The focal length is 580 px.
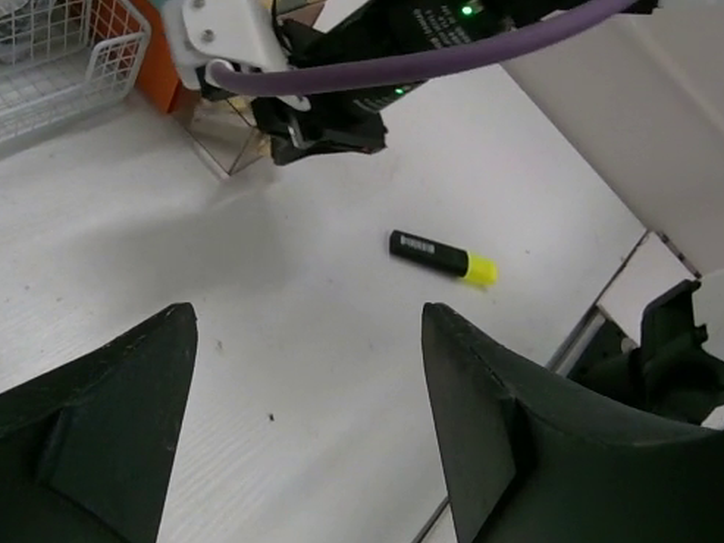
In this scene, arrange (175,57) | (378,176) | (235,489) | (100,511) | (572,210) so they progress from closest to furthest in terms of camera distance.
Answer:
(100,511) < (175,57) < (235,489) < (378,176) < (572,210)

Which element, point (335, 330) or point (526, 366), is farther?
point (335, 330)

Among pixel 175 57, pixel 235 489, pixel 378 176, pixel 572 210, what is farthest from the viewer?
pixel 572 210

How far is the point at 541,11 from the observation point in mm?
251

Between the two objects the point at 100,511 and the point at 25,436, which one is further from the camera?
the point at 100,511

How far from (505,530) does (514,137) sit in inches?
25.88

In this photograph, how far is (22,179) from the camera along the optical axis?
367 mm

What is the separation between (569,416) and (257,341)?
1.119 ft

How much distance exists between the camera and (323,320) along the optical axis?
0.437 m

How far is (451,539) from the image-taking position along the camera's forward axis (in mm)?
404

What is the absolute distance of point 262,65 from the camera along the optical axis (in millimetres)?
277

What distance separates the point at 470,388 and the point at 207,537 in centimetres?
28.7

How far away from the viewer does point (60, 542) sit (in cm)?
7.5

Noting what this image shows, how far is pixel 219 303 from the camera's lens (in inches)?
15.74

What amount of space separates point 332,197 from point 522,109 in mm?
351

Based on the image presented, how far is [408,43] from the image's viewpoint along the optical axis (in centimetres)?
29.0

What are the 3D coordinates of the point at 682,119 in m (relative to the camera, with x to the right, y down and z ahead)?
(0.369, -0.175, 0.675)

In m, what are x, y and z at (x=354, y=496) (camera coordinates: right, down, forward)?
(-0.005, 0.149, 0.385)

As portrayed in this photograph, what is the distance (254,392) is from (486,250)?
0.287 meters

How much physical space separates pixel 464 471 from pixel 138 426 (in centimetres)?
6.0

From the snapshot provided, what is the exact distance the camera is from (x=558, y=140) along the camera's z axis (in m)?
0.735

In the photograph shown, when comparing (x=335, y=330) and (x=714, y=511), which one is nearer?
(x=714, y=511)

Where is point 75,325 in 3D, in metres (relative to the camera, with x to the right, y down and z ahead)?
(-0.176, 0.033, 0.344)
